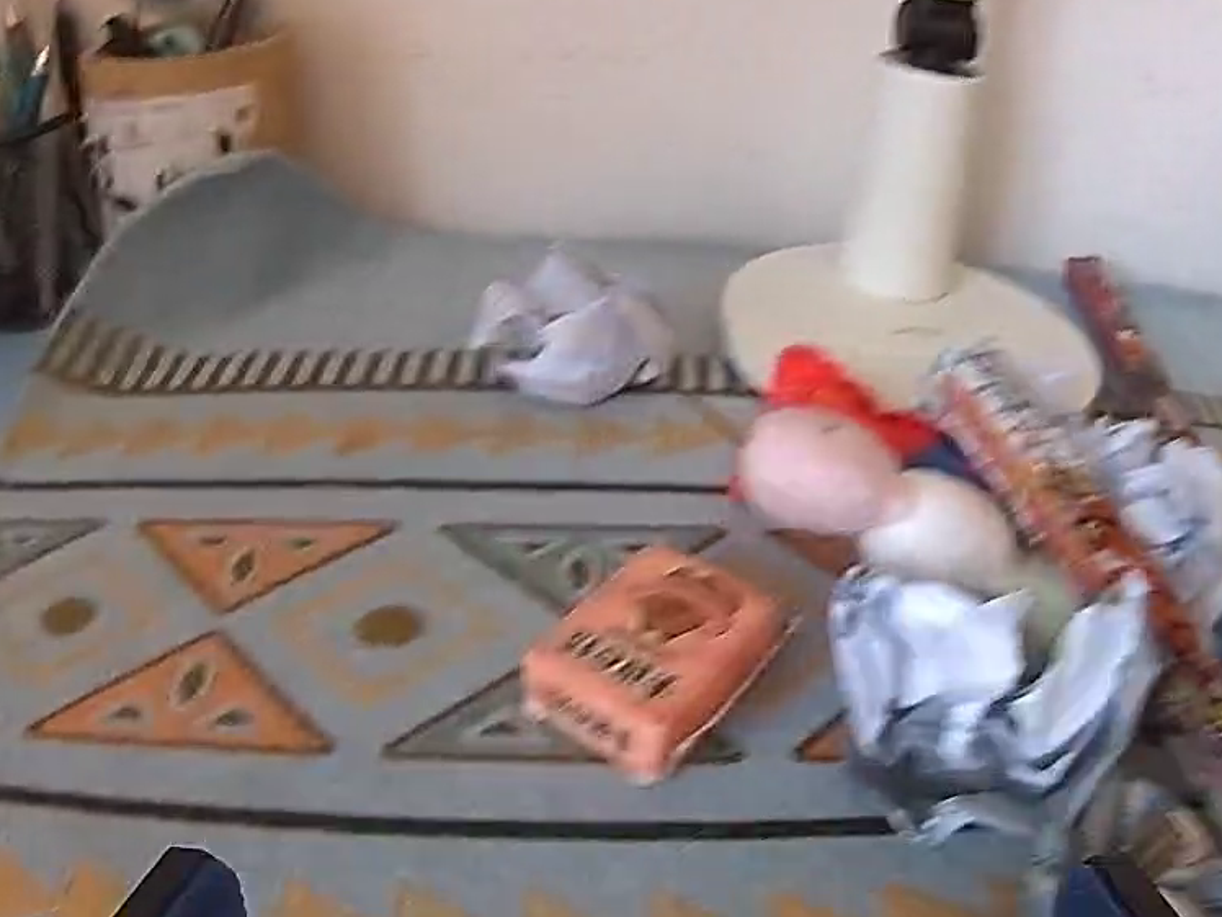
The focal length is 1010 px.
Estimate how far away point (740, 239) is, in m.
0.463
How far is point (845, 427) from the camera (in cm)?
23.2
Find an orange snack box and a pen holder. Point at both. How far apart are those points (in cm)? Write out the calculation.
Orange snack box: at (672, 636), depth ≈ 24.2 cm
Pen holder: at (28, 216), depth ≈ 37.2 cm
Gap in the image plane ≈ 33.3 cm
Depth gap = 37.2 − 24.2 = 13.0 cm
Total distance = √(gap in the image plane² + depth gap²) = √(33.3² + 13.0²) = 35.7 cm
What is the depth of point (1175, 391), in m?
0.399
